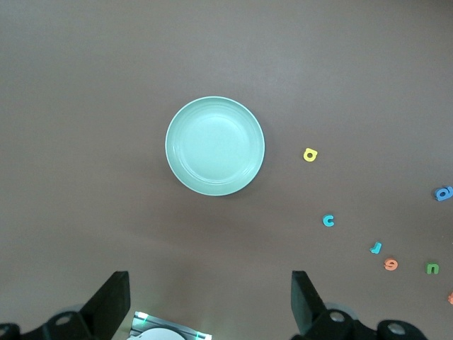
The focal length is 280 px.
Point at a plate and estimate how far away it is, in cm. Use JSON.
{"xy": [214, 139], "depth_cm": 55.8}
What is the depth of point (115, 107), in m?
0.56
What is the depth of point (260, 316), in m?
0.64
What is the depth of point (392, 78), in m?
0.52
